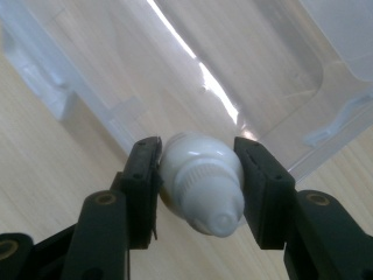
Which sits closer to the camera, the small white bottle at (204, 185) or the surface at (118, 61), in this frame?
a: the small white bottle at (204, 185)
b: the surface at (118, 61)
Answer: a: the small white bottle at (204, 185)
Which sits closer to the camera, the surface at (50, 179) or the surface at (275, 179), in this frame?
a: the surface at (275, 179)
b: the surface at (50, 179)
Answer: a: the surface at (275, 179)
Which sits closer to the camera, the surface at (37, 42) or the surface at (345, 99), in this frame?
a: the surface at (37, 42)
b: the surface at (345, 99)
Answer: a: the surface at (37, 42)
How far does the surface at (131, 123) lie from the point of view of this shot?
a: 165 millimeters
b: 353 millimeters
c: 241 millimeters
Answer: c: 241 millimeters
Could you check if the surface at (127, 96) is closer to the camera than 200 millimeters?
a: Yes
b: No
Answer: b: No
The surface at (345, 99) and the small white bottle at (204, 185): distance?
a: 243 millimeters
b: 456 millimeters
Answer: a: 243 millimeters
